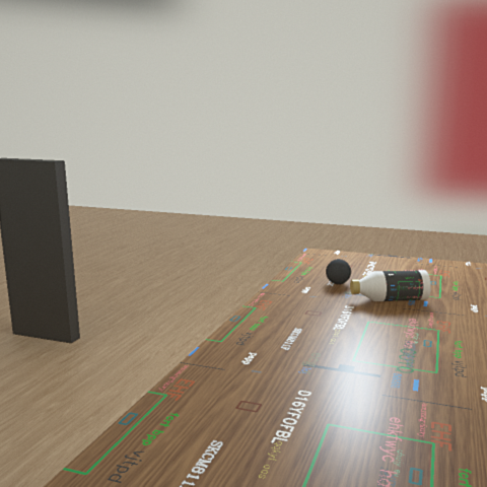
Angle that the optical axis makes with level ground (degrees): 14 degrees
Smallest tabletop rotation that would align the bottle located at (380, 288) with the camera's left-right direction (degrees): 3 degrees
